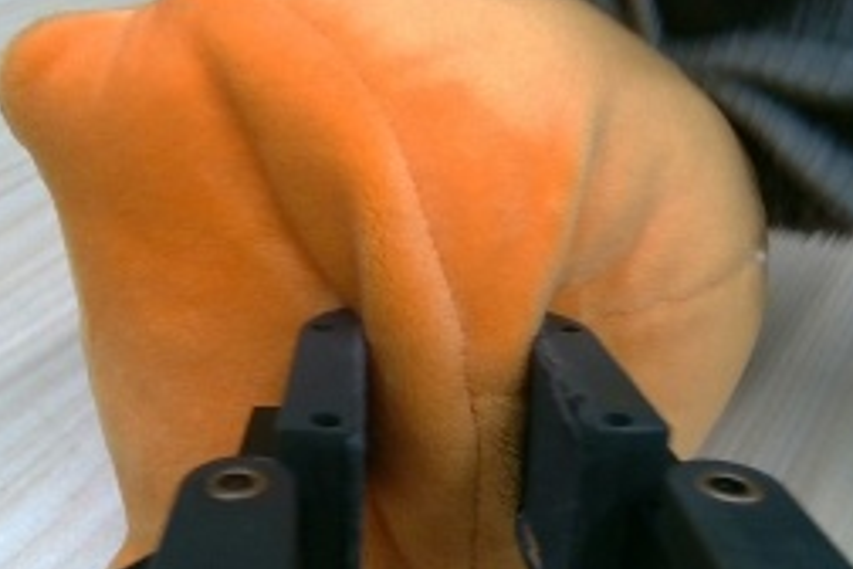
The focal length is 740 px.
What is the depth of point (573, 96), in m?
0.115
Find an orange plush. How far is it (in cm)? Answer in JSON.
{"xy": [367, 130], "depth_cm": 10.4}
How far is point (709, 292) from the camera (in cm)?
12.4
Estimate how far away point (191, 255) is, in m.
0.102
